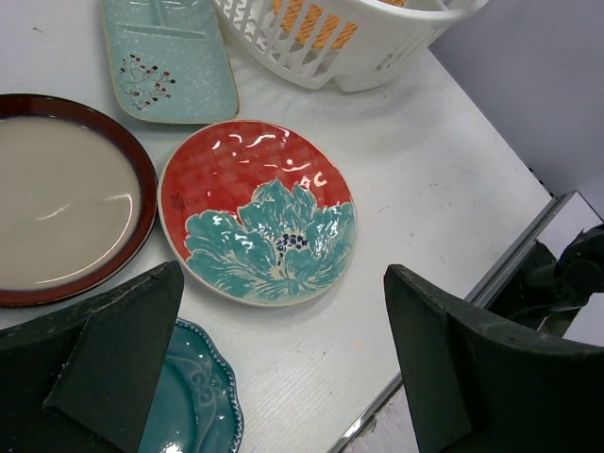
<question>sideways move needed to align with the patterned plate at 260,209? Report lengths in millimeters.</question>
<answer>34 to the left</answer>
<question>What's the approach-axis offset to the patterned plate at 260,209 from the fingertips? Report lengths in millimeters. Just the number.</question>
<answer>192</answer>
